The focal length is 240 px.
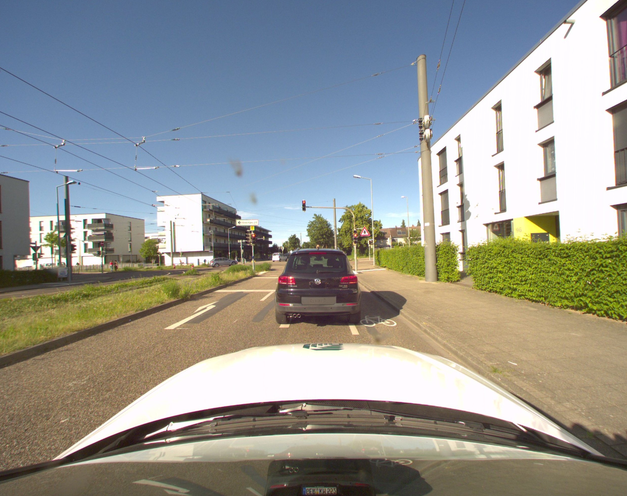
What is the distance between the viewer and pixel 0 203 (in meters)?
21.0

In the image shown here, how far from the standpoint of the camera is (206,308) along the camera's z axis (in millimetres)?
6913

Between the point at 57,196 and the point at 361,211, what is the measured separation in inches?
1690

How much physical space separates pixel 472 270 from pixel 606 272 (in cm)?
401

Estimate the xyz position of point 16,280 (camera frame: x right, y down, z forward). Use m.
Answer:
(-21.70, 2.34, 18.40)

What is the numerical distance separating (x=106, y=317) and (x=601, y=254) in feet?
33.5

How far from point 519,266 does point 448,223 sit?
1127cm

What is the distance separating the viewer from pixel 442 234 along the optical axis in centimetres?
1734

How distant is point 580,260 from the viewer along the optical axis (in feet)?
15.6

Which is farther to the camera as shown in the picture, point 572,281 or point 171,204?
point 171,204

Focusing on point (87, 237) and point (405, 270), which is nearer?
point (405, 270)

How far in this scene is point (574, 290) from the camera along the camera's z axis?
493cm

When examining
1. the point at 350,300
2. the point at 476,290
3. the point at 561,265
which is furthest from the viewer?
the point at 476,290

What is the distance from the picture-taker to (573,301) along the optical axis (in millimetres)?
5011

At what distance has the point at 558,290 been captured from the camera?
5.32 meters

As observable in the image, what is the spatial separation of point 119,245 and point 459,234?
252ft

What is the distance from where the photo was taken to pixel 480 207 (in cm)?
1288

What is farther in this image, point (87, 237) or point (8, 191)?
point (87, 237)

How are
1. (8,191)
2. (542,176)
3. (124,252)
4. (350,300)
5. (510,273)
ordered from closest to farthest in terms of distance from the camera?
(350,300)
(510,273)
(542,176)
(8,191)
(124,252)

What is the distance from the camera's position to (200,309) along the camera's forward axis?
6894mm

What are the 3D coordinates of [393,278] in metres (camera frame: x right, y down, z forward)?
(4.10, 1.56, 12.34)

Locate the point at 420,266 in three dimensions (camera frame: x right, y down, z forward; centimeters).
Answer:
(556, 92, 1251)

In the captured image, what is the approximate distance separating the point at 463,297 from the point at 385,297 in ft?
7.13
